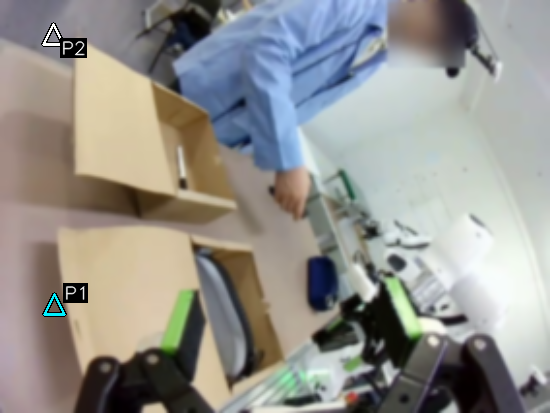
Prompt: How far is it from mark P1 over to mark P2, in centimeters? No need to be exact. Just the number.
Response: 179

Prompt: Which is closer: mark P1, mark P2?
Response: mark P1

